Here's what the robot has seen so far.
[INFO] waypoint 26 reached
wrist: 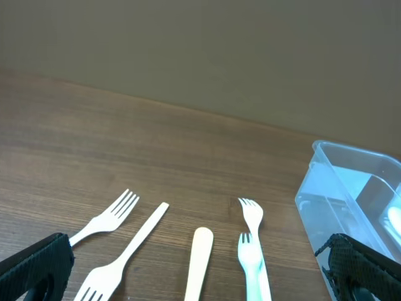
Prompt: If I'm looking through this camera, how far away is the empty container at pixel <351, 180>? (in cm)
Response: 40

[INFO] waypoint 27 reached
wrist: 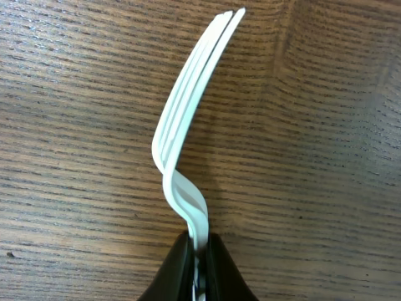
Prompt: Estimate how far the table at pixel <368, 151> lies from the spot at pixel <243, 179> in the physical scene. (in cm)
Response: 5

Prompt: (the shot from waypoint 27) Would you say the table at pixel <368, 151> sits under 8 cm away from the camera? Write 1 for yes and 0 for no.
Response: 0

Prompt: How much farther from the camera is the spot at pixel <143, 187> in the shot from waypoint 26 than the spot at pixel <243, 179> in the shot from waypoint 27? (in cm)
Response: 27

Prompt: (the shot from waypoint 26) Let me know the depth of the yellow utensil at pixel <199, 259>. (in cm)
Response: 29

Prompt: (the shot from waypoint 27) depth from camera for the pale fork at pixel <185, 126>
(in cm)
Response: 9

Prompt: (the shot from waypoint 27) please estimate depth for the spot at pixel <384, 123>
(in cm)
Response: 9

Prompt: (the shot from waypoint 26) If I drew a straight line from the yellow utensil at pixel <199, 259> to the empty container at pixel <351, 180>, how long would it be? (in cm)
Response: 27

